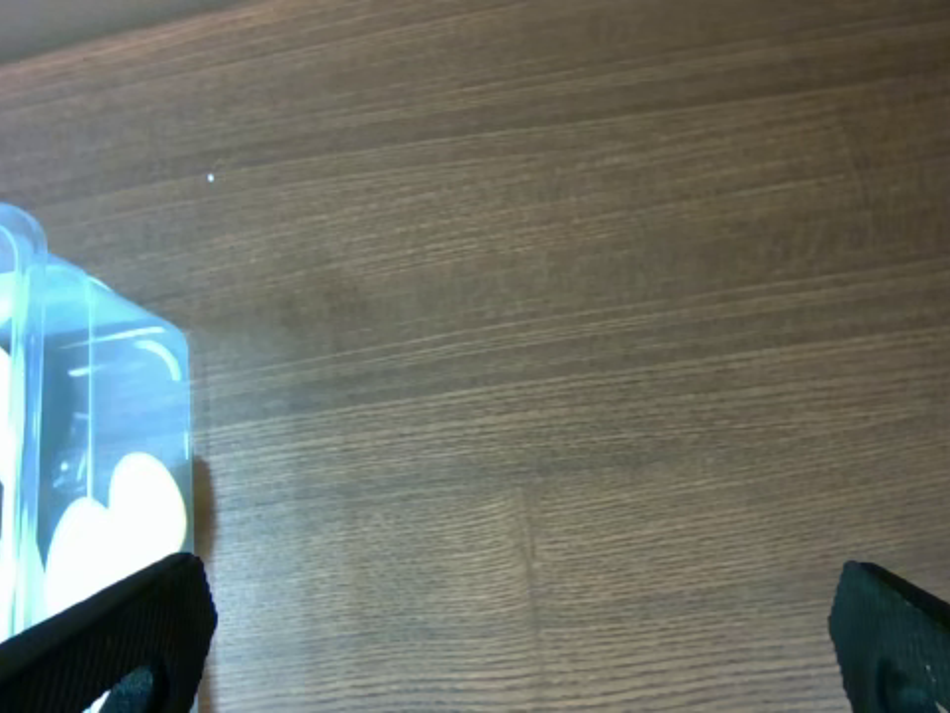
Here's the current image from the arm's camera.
Must the end effector translate rightward to align with the container at (18, 476)? Answer yes or no.
no

What is the remaining forward travel for the fingers to reach the container at (18, 476)?
8.4cm more.

